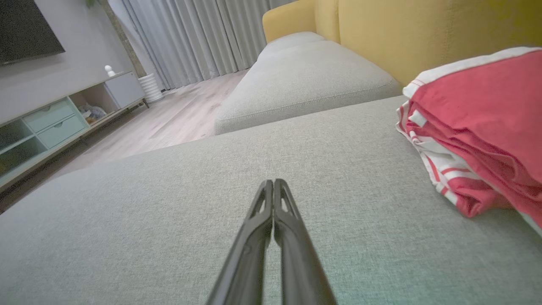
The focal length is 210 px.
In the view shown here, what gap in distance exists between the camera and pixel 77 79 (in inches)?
85.18

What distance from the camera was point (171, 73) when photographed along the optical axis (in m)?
3.47

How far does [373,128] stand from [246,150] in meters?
0.18

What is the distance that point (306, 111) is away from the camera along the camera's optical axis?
574mm

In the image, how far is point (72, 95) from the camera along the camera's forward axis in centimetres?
206.3

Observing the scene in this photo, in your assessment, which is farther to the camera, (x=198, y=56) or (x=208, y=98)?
(x=198, y=56)

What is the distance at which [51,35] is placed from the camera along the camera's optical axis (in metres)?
1.88

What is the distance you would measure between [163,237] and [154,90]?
3358 mm

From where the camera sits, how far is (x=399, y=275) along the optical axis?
134mm

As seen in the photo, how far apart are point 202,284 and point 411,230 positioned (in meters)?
0.16

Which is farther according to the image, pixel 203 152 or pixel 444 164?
pixel 203 152

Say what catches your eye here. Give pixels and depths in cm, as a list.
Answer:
- TV cabinet (55, 123): 166.2 cm

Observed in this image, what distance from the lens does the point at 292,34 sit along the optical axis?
7.088 feet

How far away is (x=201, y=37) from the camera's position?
3154 millimetres

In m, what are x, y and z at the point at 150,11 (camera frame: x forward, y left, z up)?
(2.984, 1.782, 2.325)

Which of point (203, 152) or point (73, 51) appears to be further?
point (73, 51)

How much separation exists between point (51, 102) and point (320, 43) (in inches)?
84.53

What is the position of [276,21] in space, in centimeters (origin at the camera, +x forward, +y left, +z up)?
(242.1, -6.0, 173.5)
